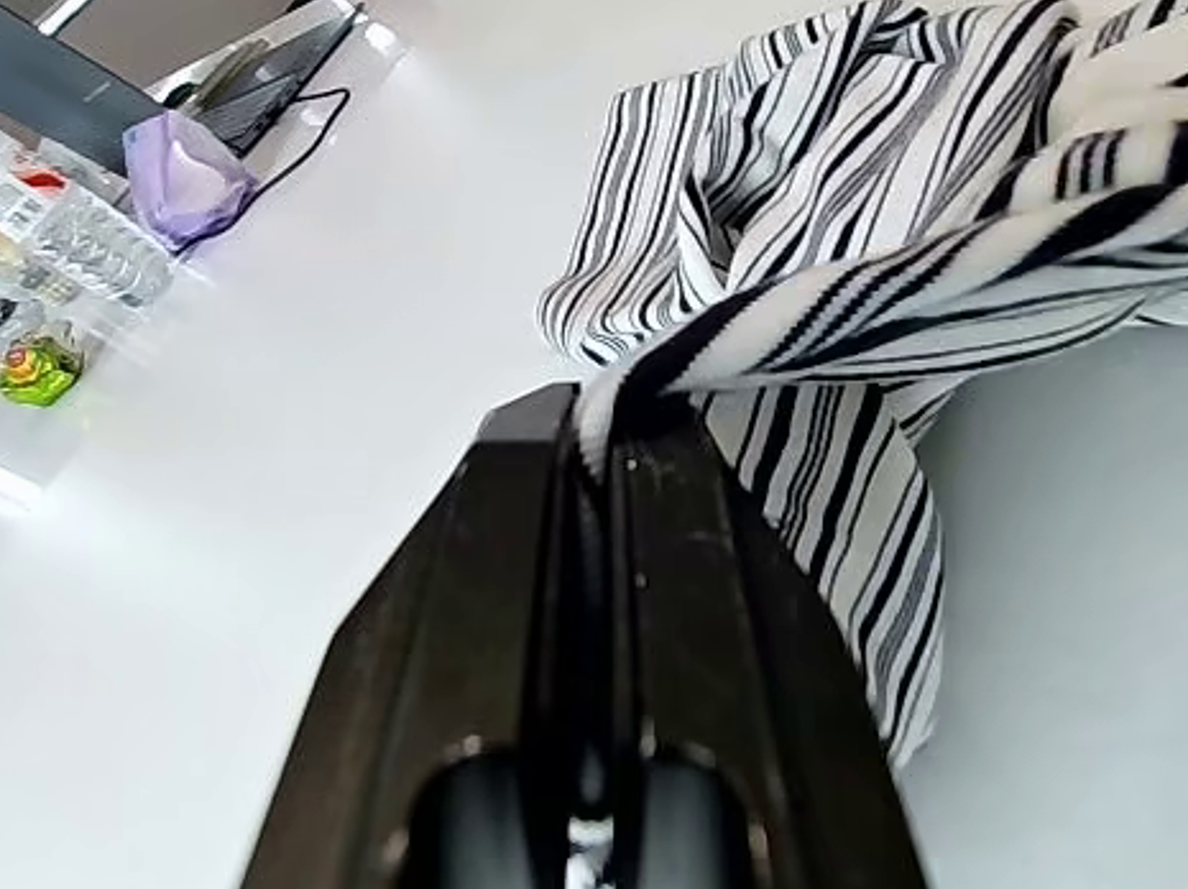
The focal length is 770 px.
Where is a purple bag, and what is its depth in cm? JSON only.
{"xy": [190, 185], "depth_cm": 65.1}
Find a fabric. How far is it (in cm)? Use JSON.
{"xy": [864, 213], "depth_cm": 21.1}
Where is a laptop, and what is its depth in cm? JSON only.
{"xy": [26, 72], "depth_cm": 74.2}
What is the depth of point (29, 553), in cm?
47.0
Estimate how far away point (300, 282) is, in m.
0.503
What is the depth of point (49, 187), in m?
0.602
